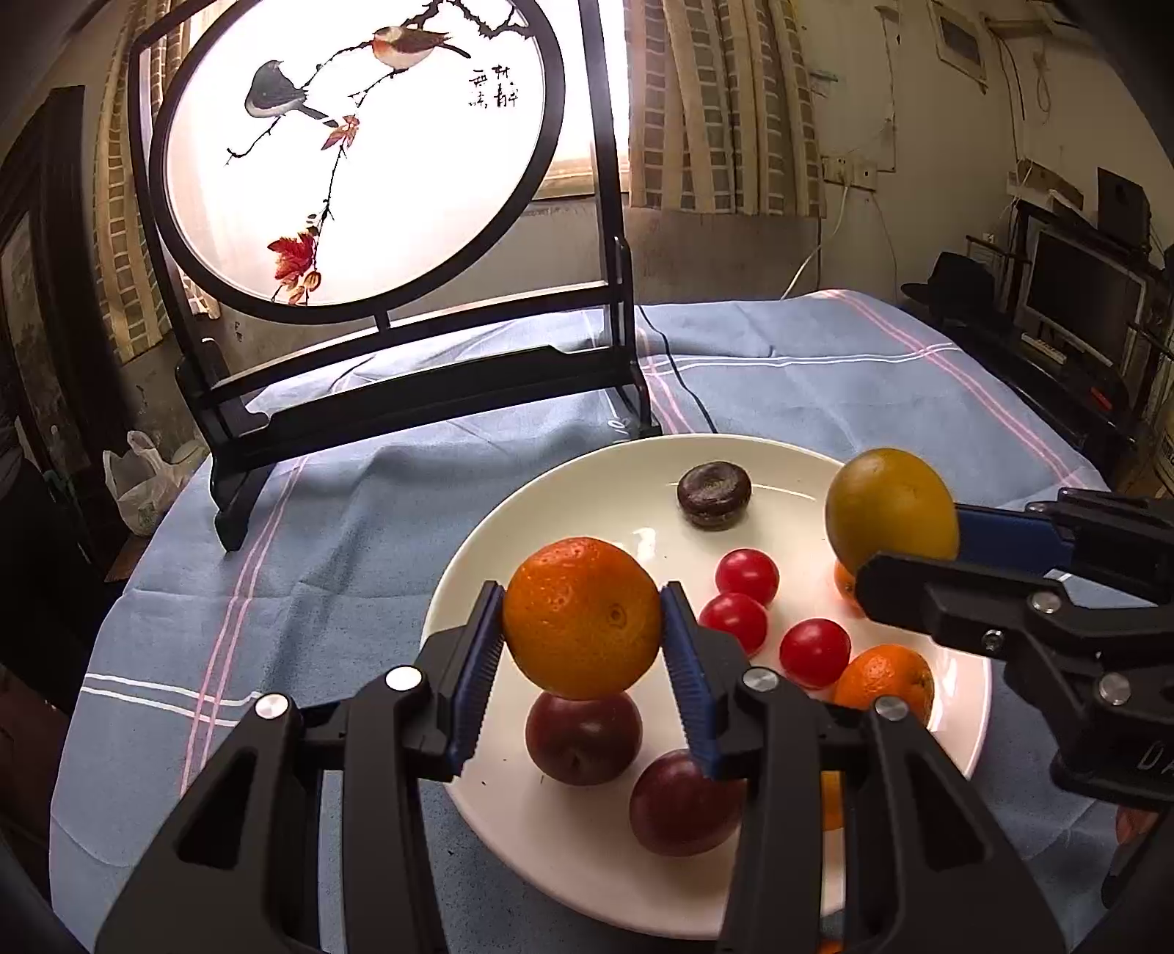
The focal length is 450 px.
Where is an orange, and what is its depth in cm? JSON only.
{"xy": [580, 614], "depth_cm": 10.2}
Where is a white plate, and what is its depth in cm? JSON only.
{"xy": [569, 839], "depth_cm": 12.2}
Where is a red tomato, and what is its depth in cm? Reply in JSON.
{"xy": [743, 571], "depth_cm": 19.3}
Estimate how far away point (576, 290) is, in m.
0.297
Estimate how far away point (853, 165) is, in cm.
77.4
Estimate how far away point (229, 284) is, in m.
0.222
